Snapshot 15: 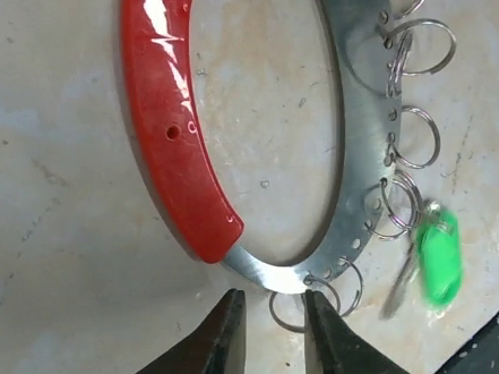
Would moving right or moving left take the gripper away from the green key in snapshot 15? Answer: left
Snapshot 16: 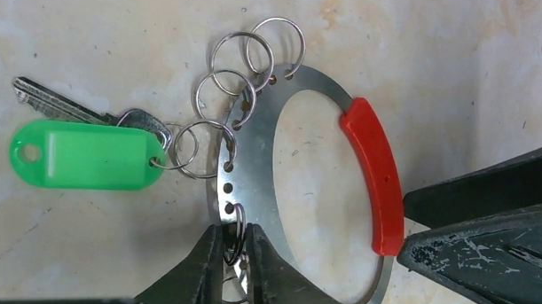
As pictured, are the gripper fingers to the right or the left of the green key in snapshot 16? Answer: right
